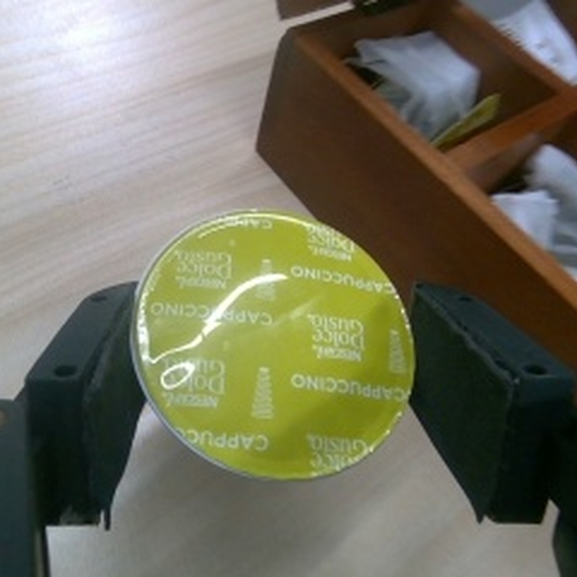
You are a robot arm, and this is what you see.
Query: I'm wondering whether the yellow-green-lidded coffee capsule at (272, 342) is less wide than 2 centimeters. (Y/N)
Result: N
